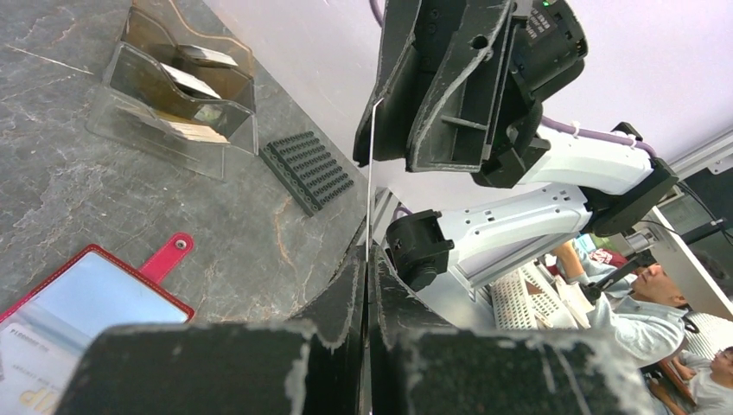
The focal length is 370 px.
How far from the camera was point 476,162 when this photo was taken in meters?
0.201

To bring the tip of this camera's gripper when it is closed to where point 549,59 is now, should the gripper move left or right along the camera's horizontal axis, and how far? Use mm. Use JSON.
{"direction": "right", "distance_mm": 127}

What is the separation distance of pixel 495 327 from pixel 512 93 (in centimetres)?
65.6

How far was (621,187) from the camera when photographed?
0.435 metres

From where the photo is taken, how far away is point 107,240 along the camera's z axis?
32.5cm

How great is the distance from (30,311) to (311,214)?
34.4 cm

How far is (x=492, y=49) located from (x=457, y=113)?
3.7cm

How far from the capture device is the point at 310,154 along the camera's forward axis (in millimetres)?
624

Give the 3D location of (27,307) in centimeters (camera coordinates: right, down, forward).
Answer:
(-23.6, 6.7, 25.3)

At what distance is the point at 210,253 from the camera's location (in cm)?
39.6

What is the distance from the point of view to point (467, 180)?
779mm

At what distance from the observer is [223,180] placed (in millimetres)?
469

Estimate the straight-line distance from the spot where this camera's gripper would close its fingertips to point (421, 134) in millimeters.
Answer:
53

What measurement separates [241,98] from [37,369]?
392 mm

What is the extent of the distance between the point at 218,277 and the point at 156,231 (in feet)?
0.244

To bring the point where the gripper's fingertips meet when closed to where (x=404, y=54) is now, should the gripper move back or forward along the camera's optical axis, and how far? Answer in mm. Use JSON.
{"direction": "forward", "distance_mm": 35}

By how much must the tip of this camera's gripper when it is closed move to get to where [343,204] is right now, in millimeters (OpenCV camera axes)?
(-48, -26, 505)

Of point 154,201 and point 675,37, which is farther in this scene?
point 675,37

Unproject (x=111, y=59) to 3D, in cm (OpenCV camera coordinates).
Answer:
(-31.3, -18.0, 44.5)

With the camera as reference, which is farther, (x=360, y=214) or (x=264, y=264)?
(x=360, y=214)

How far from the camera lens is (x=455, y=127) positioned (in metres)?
0.196

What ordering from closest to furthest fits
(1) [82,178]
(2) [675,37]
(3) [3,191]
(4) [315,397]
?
(4) [315,397] < (3) [3,191] < (1) [82,178] < (2) [675,37]

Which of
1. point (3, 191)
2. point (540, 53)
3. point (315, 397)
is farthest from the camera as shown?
point (3, 191)

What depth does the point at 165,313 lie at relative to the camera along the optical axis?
317mm

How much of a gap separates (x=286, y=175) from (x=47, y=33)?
305mm

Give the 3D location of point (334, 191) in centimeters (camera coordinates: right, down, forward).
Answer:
(-6.1, -2.8, 61.2)

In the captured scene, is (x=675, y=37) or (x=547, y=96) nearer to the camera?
(x=547, y=96)
